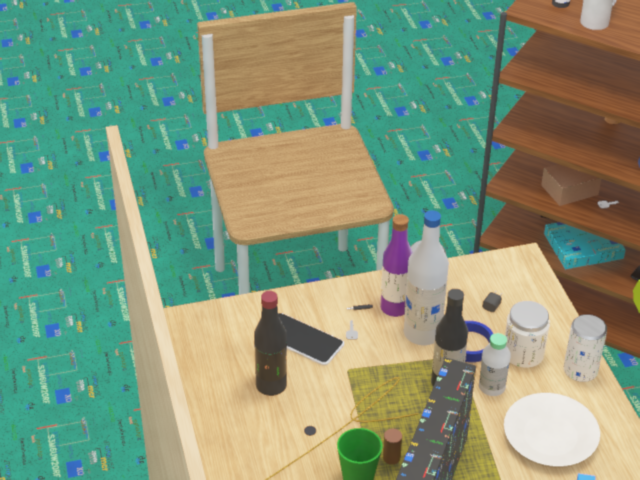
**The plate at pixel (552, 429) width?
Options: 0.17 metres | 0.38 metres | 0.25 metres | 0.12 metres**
0.17 metres

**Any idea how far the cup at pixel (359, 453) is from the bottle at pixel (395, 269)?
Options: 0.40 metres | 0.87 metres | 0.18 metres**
0.40 metres

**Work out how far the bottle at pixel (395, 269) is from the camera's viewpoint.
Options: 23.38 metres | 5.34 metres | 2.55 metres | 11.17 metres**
2.55 metres

